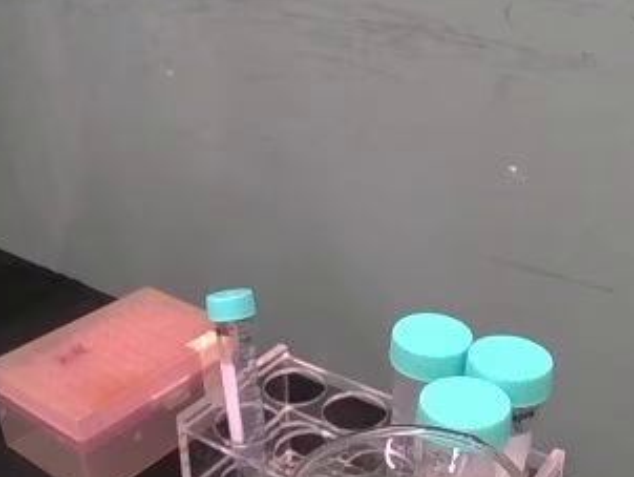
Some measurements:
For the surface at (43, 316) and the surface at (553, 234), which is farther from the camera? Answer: The more distant is the surface at (553, 234).
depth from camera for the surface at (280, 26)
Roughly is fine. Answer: I'd estimate 79cm.
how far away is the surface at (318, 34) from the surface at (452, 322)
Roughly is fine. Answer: That's roughly 48cm.
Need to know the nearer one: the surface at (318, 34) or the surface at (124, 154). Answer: It's the surface at (318, 34).
